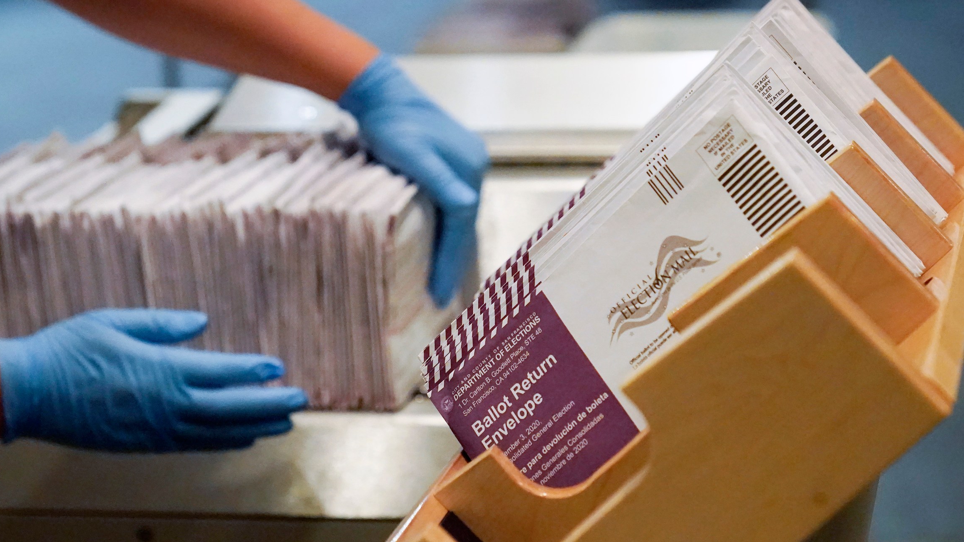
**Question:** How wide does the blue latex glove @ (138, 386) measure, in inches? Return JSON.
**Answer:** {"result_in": 4}

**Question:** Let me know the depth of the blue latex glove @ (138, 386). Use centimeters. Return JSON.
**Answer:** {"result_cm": 79}

